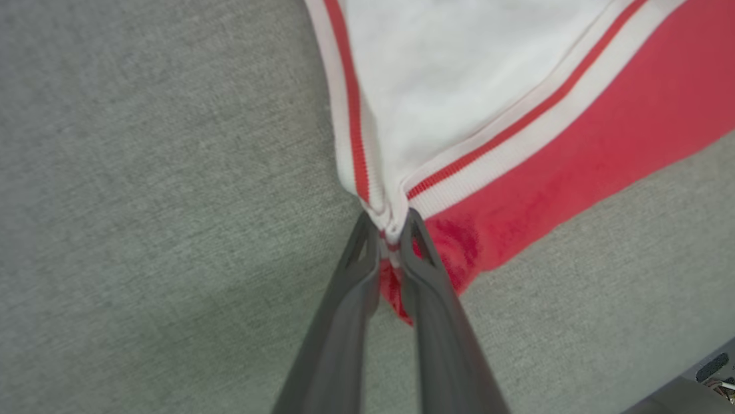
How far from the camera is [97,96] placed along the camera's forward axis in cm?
9.2

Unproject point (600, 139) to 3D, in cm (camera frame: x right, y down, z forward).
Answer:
(8.1, -2.3, 10.8)

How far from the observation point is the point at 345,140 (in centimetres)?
9.8

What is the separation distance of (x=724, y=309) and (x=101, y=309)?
0.265 meters

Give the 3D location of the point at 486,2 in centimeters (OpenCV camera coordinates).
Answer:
(3.6, -6.2, 9.4)

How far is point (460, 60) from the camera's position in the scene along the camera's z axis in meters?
0.096

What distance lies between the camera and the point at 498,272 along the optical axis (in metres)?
0.120

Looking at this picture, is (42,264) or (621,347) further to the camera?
(621,347)

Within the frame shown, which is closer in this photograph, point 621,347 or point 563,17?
point 563,17

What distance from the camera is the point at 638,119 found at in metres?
0.109

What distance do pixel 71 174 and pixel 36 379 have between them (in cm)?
7.2

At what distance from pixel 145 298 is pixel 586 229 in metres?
0.157

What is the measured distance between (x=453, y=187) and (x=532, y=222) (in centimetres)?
3.4

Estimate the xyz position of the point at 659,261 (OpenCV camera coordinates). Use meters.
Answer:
(0.123, 0.023, 0.130)

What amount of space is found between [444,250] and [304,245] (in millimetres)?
46

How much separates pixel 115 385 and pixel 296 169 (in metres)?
0.096

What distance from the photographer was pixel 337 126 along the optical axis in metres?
0.099

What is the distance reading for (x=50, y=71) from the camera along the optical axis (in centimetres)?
9.0

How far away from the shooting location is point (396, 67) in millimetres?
95

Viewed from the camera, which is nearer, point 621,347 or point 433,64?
point 433,64

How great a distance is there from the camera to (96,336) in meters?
0.106
